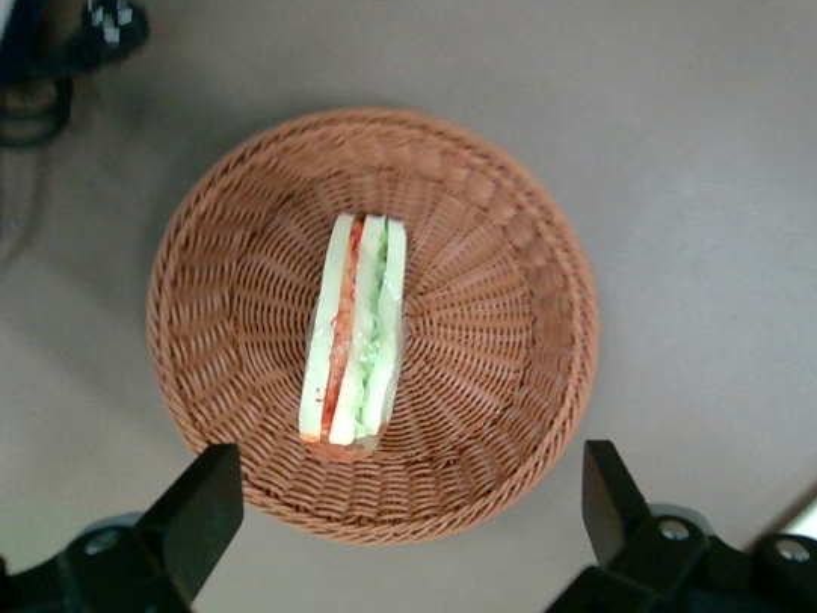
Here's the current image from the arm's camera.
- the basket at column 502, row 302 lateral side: right
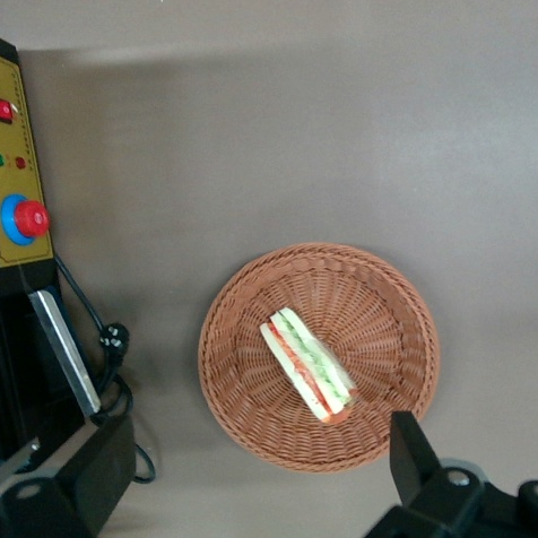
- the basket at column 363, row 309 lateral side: right
